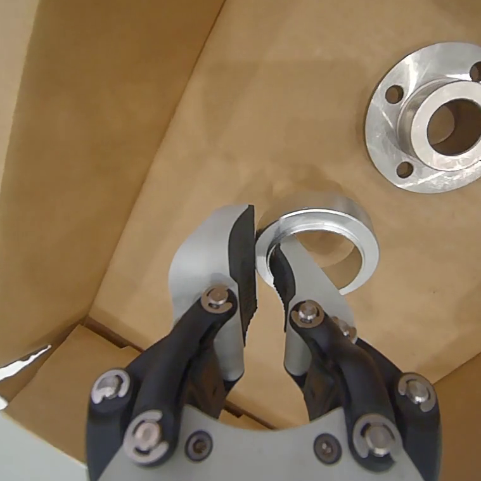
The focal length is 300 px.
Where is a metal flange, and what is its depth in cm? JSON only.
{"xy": [438, 102], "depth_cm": 9.8}
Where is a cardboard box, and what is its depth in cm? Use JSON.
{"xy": [77, 64], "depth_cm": 9.1}
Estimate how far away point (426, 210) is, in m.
0.135
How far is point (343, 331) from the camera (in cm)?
8.9
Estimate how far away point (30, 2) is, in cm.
7.4
